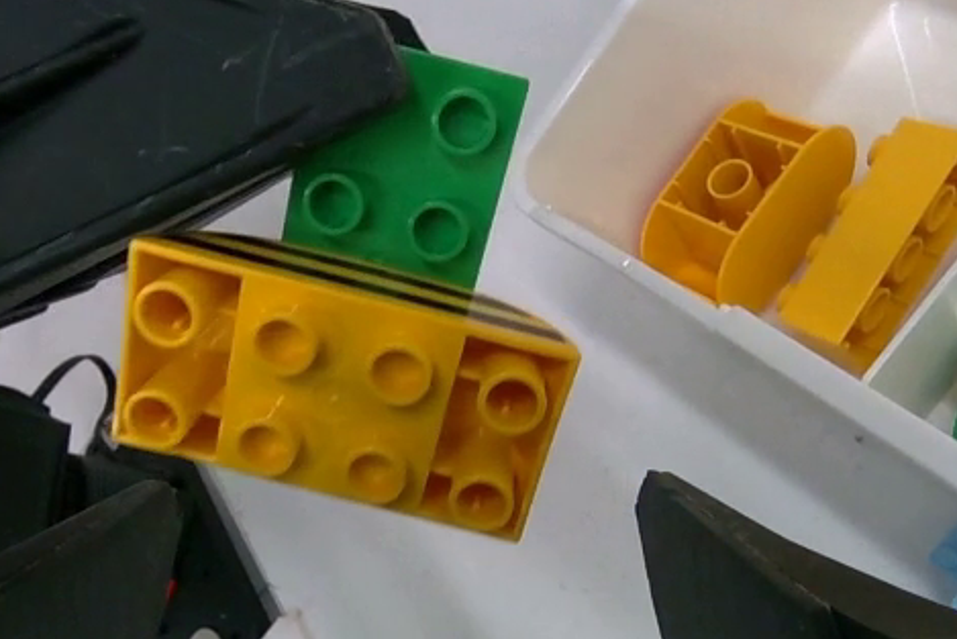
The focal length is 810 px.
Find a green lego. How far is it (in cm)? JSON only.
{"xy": [400, 197], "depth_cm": 12.0}
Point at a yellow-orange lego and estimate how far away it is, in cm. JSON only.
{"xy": [319, 370], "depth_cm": 10.9}
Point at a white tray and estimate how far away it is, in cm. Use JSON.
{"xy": [864, 13], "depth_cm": 25.3}
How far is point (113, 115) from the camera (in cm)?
11.0
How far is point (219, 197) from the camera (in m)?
0.114
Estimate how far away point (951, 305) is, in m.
0.176
